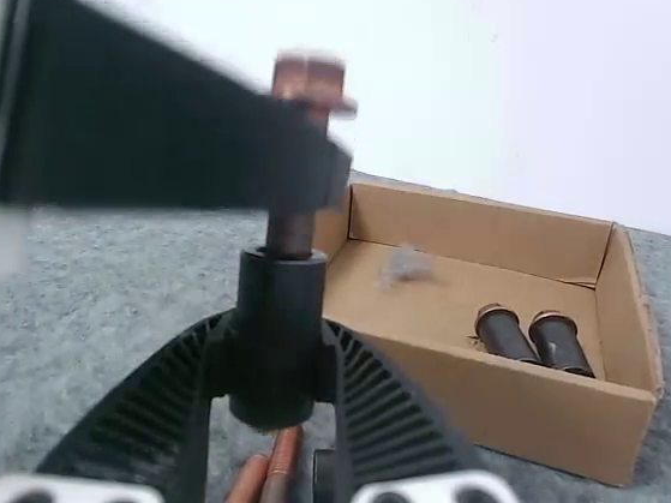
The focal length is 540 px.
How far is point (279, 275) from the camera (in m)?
0.11
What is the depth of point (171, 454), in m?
0.08
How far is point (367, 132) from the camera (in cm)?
50.3
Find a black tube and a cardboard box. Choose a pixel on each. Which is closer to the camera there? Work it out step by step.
Black tube: pixel (551, 329), depth ≈ 24.5 cm
Cardboard box: pixel (519, 257), depth ≈ 32.5 cm
Compare the depths: 24.5 < 32.5
Answer: black tube
